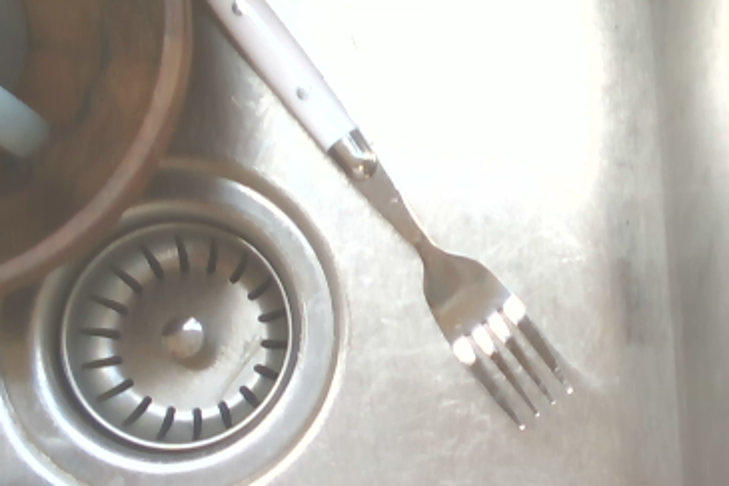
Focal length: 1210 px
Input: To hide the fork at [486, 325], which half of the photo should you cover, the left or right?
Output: Right
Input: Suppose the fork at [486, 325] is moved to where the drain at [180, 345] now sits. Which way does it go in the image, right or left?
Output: Left
